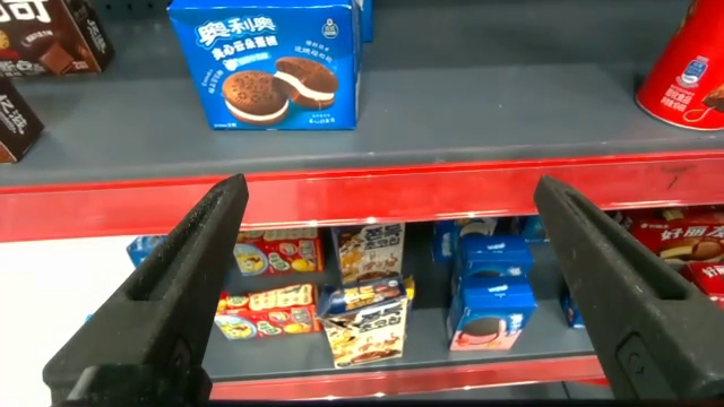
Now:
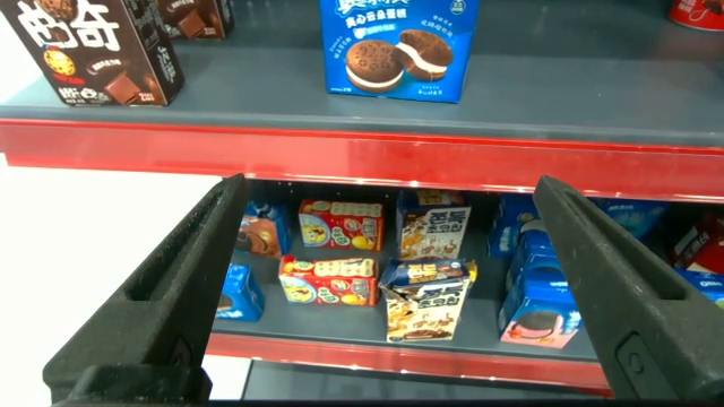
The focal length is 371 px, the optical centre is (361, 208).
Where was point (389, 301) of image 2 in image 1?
[328, 330]
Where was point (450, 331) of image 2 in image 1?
[399, 349]
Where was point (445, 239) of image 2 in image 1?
[384, 253]
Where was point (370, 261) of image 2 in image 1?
[308, 287]
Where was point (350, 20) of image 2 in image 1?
[216, 52]
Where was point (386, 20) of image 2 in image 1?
[257, 49]
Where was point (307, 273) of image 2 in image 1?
[241, 308]
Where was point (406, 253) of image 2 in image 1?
[348, 272]
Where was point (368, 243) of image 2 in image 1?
[308, 265]
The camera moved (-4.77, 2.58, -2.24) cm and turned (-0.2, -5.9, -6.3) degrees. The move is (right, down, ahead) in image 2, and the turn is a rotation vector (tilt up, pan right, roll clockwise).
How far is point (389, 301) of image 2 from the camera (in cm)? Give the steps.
Same point in image 1: (328, 330)
Lens distortion: small
Corrected for the turn = (328, 330) rotated by (0.2, 5.9, 6.3) degrees = (353, 326)
Parallax in x = 353 − 389 = -36 px
Pixels from centre = 353 − 361 = -8 px
Depth = (focal length × move right − pixels from centre × move ahead) ÷ parallax = (371 × (-4.77) − (-8) × (-2.24)) ÷ (-36) = (-1769.67 − 17.92) ÷ (-36) = -1787.59 ÷ (-36) = 49.7 cm
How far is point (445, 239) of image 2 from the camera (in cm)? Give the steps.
Same point in image 1: (384, 253)
Lens distortion: small
Corrected for the turn = (384, 253) rotated by (0.2, 5.9, 6.3) degrees = (418, 257)
Parallax in x = 418 − 445 = -27 px
Pixels from centre = 418 − 361 = 57 px
Depth = (focal length × move right − pixels from centre × move ahead) ÷ parallax = (371 × (-4.77) − 57 × (-2.24)) ÷ (-27) = (-1769.67 − (-127.68)) ÷ (-27) = -1641.99 ÷ (-27) = 60.8 cm
